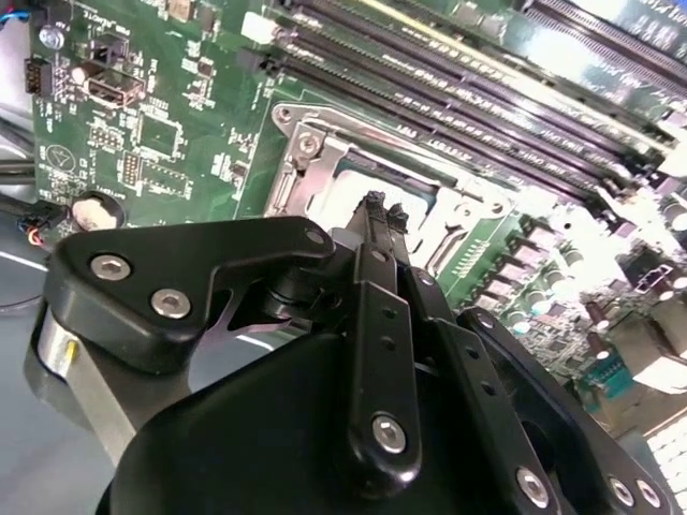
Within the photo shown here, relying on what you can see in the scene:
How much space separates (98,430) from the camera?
0.070 metres

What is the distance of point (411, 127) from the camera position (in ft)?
0.523

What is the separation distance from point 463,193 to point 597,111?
0.054 metres

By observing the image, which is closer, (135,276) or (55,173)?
(135,276)

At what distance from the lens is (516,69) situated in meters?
0.144

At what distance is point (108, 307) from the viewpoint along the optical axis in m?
0.067

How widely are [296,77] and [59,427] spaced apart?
16.3 cm

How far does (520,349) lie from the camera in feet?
0.369

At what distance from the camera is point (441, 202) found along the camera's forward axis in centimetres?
17.2

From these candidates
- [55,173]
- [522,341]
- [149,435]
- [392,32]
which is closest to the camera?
[149,435]

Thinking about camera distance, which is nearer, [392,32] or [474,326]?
[474,326]

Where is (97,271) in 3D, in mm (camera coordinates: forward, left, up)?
(71, 41, -3)

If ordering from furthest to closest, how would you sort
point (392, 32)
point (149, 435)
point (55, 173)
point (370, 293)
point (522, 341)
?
point (522, 341) → point (55, 173) → point (392, 32) → point (370, 293) → point (149, 435)

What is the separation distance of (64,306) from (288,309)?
5.0 centimetres

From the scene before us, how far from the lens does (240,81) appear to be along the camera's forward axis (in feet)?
0.515

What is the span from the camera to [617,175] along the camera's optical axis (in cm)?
15.9

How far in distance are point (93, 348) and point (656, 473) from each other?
9.30 inches

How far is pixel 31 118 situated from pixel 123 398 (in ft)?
0.604

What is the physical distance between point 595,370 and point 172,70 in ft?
0.815

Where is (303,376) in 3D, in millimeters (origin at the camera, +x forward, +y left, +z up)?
(75, 7, -21)

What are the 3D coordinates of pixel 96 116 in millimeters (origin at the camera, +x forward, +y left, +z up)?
(171, 99, 56)

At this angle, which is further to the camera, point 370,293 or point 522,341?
point 522,341

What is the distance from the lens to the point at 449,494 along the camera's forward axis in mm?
66
